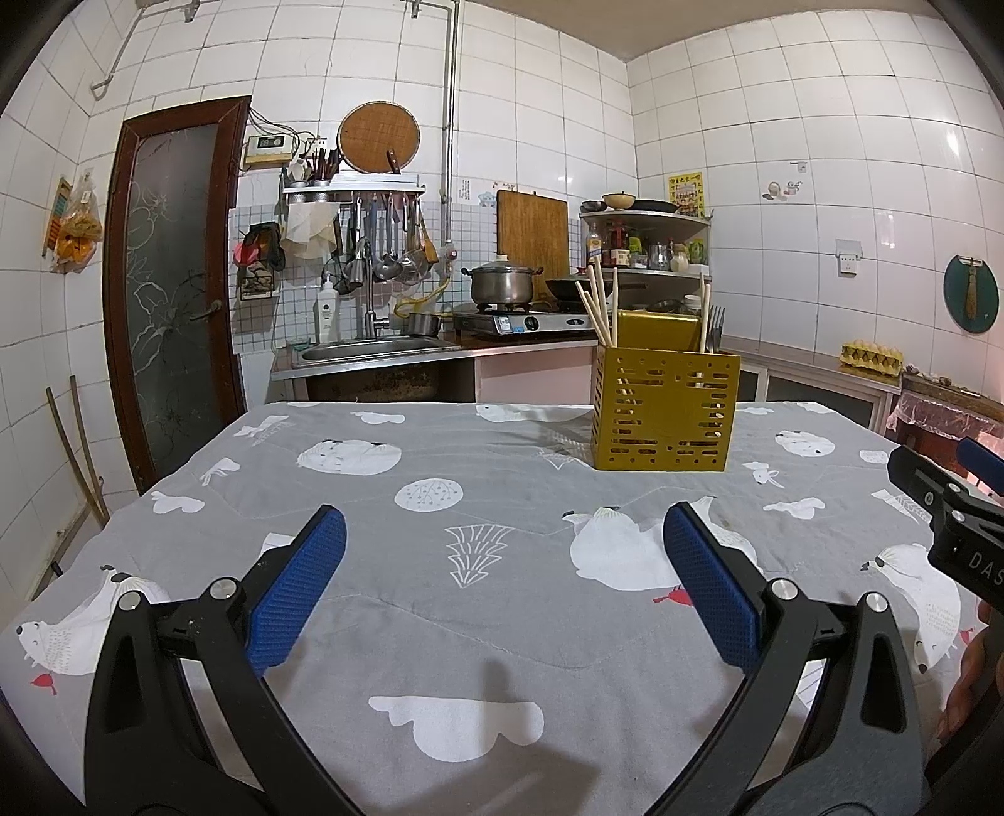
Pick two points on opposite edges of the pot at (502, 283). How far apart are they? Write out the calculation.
Real span: about 23.9 cm
Opposite edges: (471, 284), (533, 283)
Apparent span = sqrt((533 - 471)^2 + (284 - 283)^2) = 62 px
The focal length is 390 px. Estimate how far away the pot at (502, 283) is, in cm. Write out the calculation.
Depth = focal length * real span / apparent span = 390 * 23.9 / 62 = 150.3 cm
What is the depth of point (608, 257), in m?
1.969
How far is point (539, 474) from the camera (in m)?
0.383
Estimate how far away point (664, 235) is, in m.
1.932
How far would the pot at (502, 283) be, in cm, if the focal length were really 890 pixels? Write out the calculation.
Depth = focal length * real span / apparent span = 890 * 23.9 / 62 = 343.1 cm
